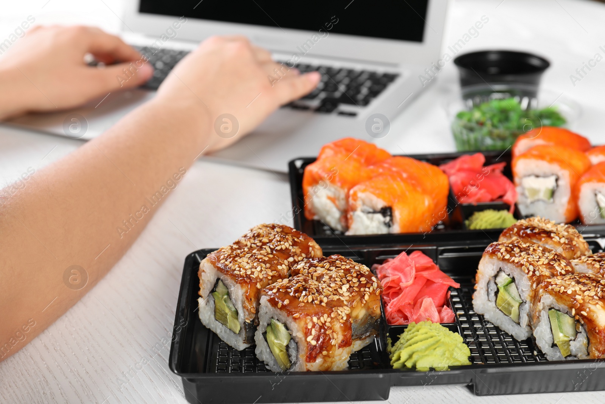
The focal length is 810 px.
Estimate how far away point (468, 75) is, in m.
0.665
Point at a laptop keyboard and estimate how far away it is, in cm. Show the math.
Position in the image: (315, 100)
Edges: (135, 48), (384, 89)
Apparent size = √((384 − 135)² + (89 − 48)²) = 252 px
Physical size ≈ 21.4 cm
Depth = focal length × physical size ÷ apparent size = 810 × 21.4 ÷ 252 = 68.8 cm
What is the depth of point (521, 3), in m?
0.927
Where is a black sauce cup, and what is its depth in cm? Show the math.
Position in the image: (501, 69)
Edges: (458, 69), (544, 69)
Apparent size = 544 − 458 = 86 px
Physical size ≈ 7.3 cm
Depth = focal length × physical size ÷ apparent size = 810 × 7.3 ÷ 86 = 68.8 cm
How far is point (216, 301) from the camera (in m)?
0.462
